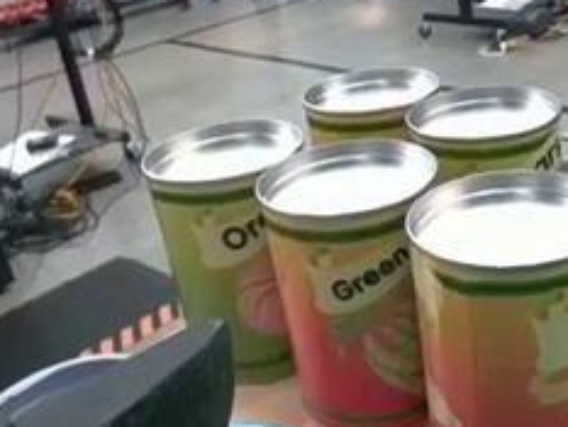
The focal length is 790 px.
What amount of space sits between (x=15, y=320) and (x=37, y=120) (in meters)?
1.571

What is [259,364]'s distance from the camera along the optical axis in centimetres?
34.7

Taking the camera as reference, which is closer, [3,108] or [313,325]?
[313,325]

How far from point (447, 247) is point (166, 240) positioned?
145 mm

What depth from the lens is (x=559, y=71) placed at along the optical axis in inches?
145.01

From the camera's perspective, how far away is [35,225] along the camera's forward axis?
9.969 ft

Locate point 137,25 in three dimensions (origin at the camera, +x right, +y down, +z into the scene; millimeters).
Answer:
(-962, -1273, 5615)

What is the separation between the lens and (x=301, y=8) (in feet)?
18.154

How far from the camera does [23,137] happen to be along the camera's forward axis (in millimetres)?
3595

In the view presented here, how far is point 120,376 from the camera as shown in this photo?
0.294ft

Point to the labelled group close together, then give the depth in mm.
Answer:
(515, 345), 225 mm

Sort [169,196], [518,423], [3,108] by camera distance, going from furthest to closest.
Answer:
[3,108]
[169,196]
[518,423]

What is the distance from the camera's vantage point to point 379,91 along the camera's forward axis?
384mm

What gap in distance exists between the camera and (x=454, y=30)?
4577 millimetres

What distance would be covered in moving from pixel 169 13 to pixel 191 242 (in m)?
5.837

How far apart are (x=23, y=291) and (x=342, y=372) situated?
2.463 m

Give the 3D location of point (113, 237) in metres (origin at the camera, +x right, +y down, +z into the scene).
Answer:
(-0.568, 0.084, 2.851)

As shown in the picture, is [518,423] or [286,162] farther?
[286,162]
